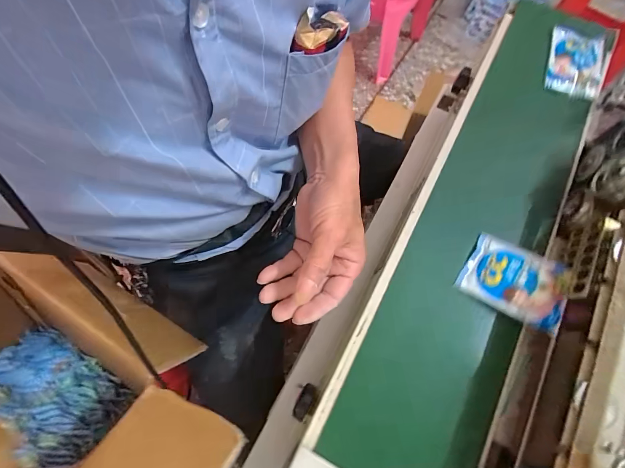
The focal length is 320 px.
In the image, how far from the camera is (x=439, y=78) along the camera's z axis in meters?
0.999

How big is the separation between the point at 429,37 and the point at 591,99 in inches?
55.20

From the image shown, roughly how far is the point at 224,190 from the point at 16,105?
0.515ft

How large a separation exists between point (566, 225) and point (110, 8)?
0.452m

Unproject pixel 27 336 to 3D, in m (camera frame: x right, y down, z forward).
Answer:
(-0.420, 0.150, 0.466)

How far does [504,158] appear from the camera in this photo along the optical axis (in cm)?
47.4

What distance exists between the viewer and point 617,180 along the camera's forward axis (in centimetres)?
31.9

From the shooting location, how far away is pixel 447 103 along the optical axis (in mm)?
557

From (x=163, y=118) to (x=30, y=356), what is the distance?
470 mm

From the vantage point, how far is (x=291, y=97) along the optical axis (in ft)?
0.906

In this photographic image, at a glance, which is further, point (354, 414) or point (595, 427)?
point (354, 414)

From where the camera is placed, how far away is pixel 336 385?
1.013ft

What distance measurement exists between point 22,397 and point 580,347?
2.112ft

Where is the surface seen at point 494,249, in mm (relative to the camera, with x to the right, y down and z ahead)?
(199, 17, 346)

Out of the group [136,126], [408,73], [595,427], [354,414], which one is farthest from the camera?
[408,73]

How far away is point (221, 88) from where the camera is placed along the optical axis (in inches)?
7.97

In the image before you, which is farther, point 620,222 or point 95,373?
point 95,373

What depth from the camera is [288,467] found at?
0.285 m

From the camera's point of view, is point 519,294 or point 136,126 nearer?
point 136,126

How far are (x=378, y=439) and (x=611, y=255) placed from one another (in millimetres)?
322

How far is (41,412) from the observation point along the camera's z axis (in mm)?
419

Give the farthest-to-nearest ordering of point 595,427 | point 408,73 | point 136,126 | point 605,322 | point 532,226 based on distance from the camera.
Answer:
point 408,73 → point 532,226 → point 605,322 → point 595,427 → point 136,126

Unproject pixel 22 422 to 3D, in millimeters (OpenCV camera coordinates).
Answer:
(-375, 244, 409)
